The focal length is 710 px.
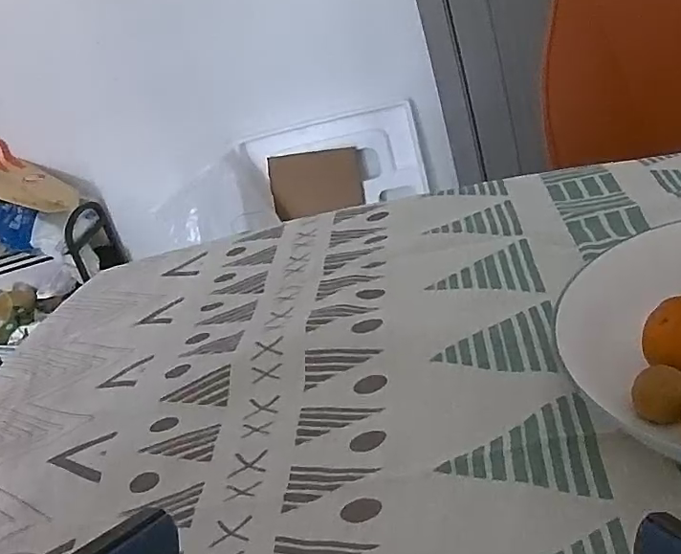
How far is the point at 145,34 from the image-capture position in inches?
70.40

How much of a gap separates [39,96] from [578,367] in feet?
6.45

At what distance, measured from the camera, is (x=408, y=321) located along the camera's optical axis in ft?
1.40

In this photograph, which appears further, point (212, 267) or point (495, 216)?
point (212, 267)

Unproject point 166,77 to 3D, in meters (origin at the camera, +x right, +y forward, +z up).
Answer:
(-0.469, 1.834, 0.540)

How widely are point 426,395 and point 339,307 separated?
11.5cm

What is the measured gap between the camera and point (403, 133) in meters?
1.79

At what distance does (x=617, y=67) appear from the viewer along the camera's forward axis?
2.412 feet

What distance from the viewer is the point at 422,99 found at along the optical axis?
176.7cm

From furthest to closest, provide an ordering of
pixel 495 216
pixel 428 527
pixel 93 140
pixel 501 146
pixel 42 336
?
pixel 93 140, pixel 501 146, pixel 42 336, pixel 495 216, pixel 428 527

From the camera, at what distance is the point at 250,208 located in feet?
5.84

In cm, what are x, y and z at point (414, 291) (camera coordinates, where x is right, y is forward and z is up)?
(4.8, 46.0, -0.9)

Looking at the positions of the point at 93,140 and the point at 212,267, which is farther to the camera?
the point at 93,140

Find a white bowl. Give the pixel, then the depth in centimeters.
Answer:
(631, 288), 35.3 centimeters

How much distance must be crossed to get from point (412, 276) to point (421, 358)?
10.1 centimetres

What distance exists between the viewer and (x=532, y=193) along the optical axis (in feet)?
1.81

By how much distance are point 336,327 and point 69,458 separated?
0.603 feet

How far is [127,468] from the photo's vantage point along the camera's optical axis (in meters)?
0.38
